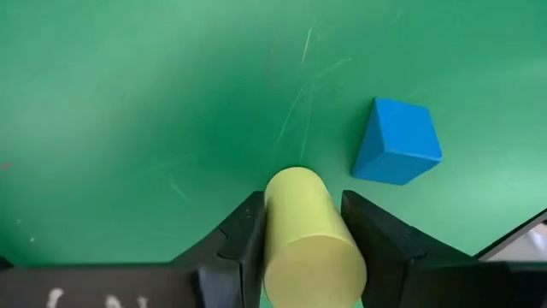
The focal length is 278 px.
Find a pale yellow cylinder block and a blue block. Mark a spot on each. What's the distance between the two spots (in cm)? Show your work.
Pale yellow cylinder block: pixel (312, 248), depth ≈ 7.2 cm
Blue block: pixel (397, 142), depth ≈ 11.2 cm
Offset in the image plane ≈ 4.9 cm
Depth offset = 11.2 - 7.2 = 4.0 cm
Total distance = √(offset in the image plane² + depth offset²) = √(4.9² + 4.0²) = 6.3 cm
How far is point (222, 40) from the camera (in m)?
0.099
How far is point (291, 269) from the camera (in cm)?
7.4
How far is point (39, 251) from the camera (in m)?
0.106
